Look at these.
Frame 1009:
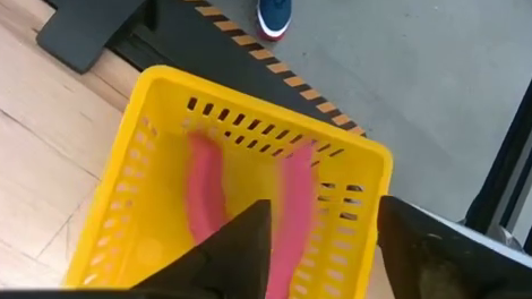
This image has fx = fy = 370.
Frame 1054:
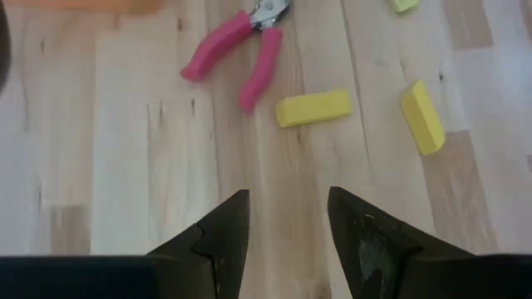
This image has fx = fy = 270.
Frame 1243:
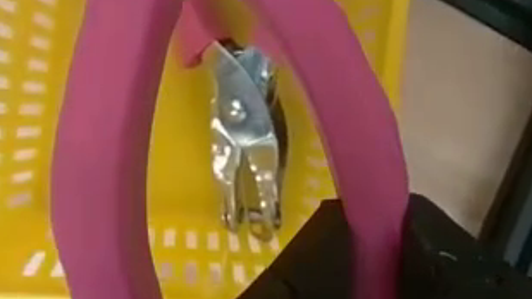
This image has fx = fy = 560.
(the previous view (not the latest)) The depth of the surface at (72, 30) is 0.232 meters.
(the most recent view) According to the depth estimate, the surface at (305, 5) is 0.091 meters from the camera.
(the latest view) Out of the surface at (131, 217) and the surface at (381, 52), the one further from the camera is the surface at (381, 52).
